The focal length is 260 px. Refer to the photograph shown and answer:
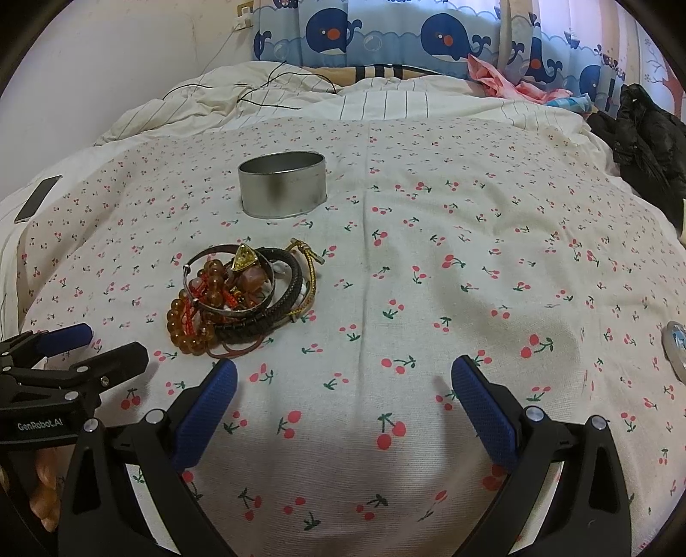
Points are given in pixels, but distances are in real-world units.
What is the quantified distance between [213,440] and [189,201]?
1.068 feet

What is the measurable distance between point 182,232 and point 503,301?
30.6cm

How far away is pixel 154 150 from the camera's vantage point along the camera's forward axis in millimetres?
484

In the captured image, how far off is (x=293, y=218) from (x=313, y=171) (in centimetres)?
5.2

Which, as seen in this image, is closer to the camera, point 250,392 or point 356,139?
point 250,392

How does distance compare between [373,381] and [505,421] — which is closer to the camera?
[505,421]

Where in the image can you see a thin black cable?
(268, 83)

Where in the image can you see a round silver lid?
(678, 347)

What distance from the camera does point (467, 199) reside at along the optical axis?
0.850 ft

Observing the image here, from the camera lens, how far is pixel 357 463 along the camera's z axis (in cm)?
9.2

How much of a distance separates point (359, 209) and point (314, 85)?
876 millimetres

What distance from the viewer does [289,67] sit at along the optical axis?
0.773 meters

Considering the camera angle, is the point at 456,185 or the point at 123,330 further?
the point at 456,185

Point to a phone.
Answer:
[37,198]

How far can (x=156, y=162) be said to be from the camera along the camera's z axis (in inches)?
17.91

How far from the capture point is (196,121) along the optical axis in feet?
2.052

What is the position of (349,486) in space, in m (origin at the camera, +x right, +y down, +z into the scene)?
(0.002, 0.081, 0.085)

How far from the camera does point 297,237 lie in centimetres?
23.0

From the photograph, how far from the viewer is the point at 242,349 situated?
0.505ft

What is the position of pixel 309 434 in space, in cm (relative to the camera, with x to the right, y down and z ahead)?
(-1.5, 6.4, 10.2)
